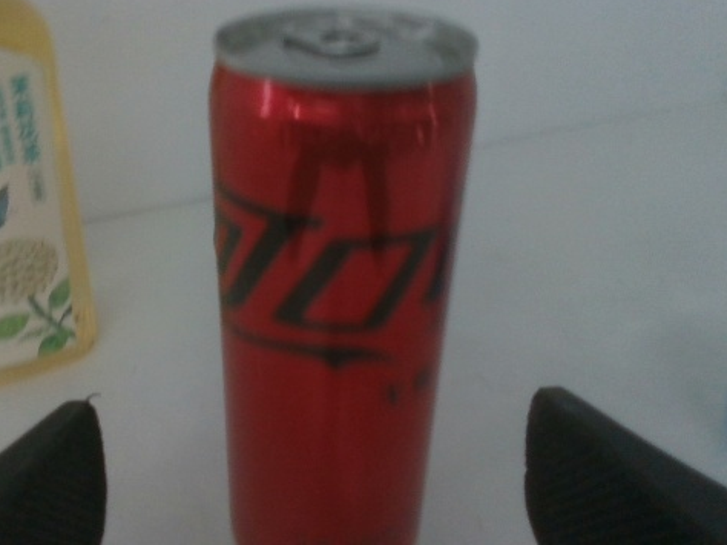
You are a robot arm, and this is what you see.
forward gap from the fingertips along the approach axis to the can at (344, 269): 0.040 meters
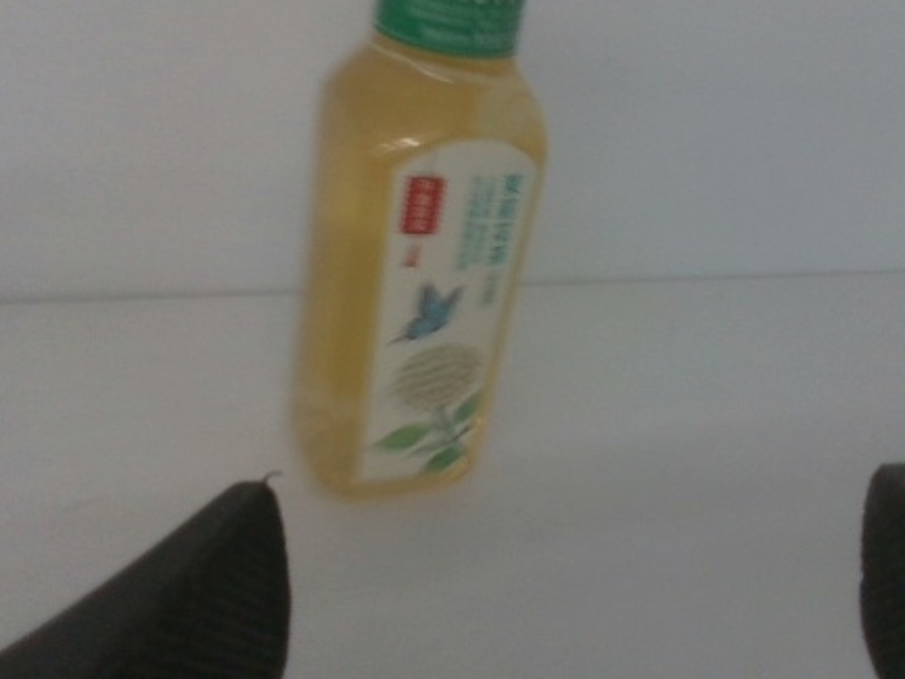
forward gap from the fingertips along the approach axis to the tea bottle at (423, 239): 0.151 meters
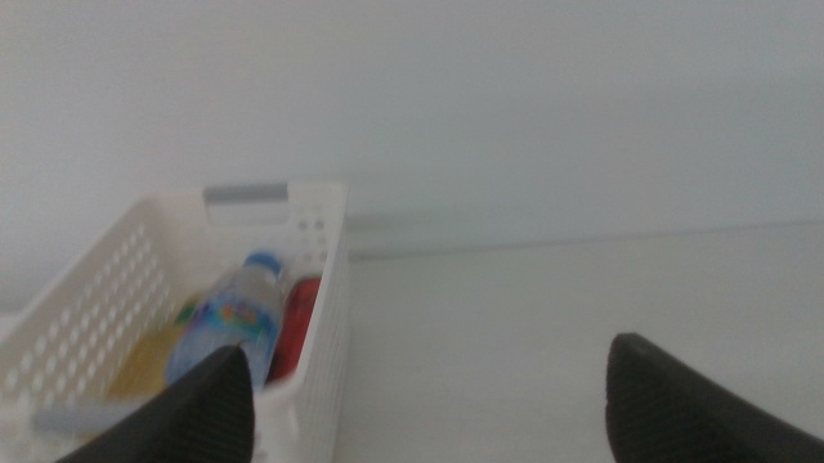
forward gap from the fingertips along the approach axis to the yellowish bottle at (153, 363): 0.284 meters
